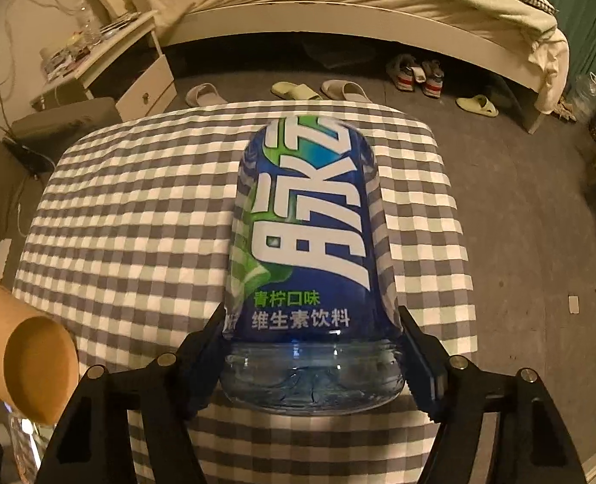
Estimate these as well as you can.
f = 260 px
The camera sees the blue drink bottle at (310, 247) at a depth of 7.8 cm.
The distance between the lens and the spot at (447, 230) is 14.8 cm.
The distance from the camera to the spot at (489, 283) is 62.5 cm.
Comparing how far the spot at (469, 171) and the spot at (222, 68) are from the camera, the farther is the spot at (222, 68).
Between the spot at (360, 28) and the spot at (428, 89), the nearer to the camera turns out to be the spot at (360, 28).
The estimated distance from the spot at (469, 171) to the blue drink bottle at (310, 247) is 96.7 cm.
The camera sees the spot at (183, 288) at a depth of 14.2 cm.
